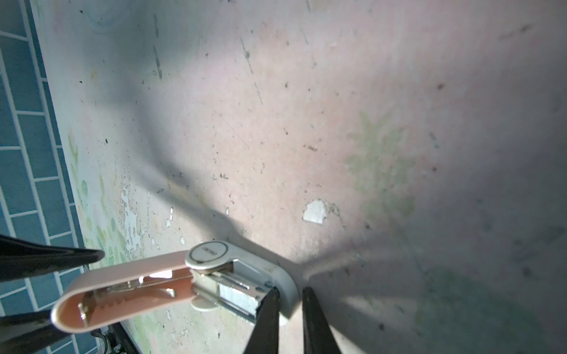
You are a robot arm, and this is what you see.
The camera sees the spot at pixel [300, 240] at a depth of 9.3 cm.
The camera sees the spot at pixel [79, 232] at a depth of 48.1 cm.
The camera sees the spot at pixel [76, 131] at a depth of 30.3 cm.
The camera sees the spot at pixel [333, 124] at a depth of 7.5 cm.
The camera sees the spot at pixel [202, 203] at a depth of 13.5 cm.
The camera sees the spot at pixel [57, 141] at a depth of 42.6 cm.
